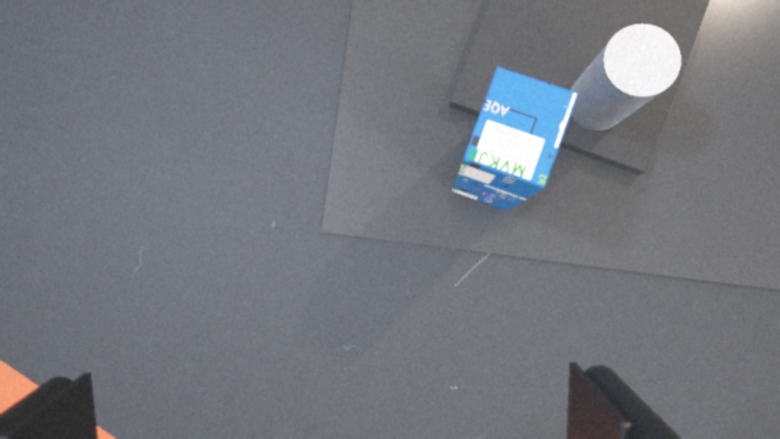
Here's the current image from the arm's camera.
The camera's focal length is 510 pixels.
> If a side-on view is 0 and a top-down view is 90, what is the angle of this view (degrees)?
84
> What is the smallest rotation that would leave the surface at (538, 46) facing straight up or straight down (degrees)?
0
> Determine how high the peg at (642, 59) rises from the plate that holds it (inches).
2
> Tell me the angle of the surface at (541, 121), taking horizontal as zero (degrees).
0
